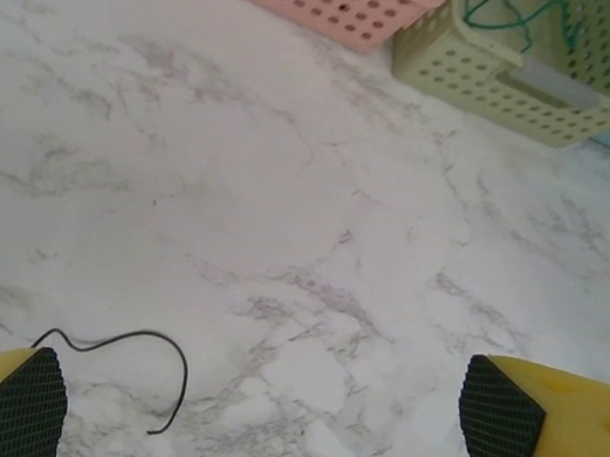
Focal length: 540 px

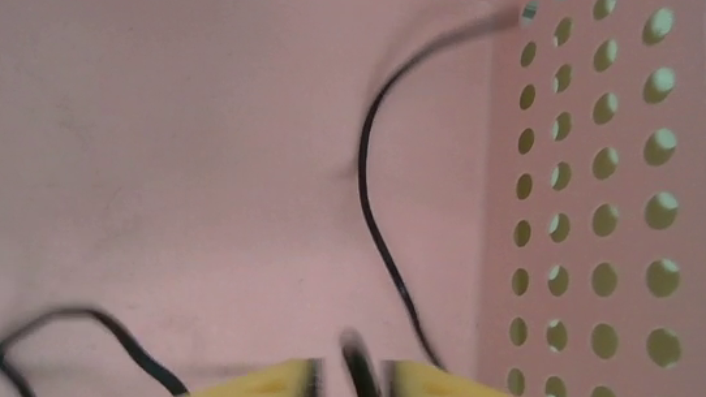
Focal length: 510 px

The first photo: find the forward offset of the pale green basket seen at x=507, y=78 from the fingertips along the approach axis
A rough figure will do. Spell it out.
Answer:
Thirty-four centimetres
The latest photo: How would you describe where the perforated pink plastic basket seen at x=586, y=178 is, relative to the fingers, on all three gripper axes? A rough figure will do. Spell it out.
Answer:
Six centimetres right, two centimetres up, five centimetres forward
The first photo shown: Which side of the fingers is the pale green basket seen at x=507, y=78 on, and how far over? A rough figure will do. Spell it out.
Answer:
Nineteen centimetres right
